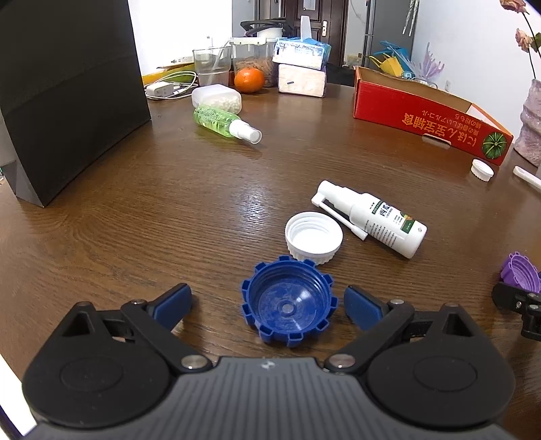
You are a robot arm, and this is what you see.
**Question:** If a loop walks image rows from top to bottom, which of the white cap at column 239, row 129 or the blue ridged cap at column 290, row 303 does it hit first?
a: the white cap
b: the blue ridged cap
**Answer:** a

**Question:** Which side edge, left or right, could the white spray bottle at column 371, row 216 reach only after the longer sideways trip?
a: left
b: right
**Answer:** a

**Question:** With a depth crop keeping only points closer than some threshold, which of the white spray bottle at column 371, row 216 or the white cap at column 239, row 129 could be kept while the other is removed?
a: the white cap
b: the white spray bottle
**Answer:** b

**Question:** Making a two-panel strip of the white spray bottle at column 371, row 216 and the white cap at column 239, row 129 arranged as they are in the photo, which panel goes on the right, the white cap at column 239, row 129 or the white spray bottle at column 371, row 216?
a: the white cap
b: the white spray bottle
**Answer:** b

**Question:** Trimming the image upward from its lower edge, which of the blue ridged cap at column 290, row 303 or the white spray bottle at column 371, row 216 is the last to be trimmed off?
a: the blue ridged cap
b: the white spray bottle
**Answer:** b

